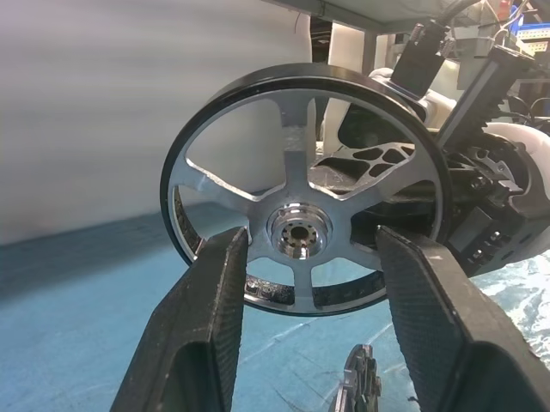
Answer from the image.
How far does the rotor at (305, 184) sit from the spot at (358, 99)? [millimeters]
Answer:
28 mm
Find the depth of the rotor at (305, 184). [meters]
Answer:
0.101 m
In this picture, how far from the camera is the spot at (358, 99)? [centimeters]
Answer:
8.4 cm
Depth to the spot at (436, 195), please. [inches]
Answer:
4.1 in
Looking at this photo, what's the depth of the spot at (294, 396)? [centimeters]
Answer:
25.0 cm
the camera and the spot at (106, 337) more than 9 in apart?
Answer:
yes
